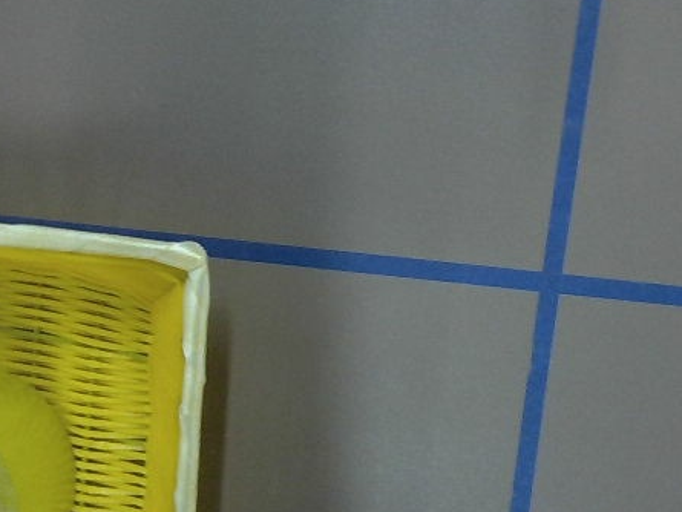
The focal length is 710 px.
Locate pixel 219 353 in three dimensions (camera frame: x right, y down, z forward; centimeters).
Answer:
(-6.0, 4.9, 35.9)

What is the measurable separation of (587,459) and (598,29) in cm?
21.3

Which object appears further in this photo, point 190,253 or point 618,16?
point 618,16

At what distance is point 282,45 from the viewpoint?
34.7 cm

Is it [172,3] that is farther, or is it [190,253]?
[172,3]

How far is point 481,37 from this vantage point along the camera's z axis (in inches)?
13.39

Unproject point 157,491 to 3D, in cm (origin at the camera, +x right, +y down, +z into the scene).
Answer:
(-8.4, 10.7, 32.9)

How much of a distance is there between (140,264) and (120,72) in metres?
0.116

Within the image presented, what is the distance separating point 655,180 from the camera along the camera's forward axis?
13.39 inches

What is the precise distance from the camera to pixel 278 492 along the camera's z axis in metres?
0.362

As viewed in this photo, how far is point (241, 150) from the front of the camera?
1.156 ft

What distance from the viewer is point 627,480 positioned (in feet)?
1.157

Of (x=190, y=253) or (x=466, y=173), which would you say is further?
(x=466, y=173)

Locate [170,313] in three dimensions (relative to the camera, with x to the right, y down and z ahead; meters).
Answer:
(-0.073, 0.025, 0.310)

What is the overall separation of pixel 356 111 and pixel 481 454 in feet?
0.602

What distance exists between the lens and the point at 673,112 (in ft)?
1.105

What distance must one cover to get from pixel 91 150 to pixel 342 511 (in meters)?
0.220

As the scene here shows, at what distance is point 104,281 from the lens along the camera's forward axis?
0.338 metres

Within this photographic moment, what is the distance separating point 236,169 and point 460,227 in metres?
0.115

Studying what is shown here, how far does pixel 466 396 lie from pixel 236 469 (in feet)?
0.400

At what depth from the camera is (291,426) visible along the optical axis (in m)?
0.359
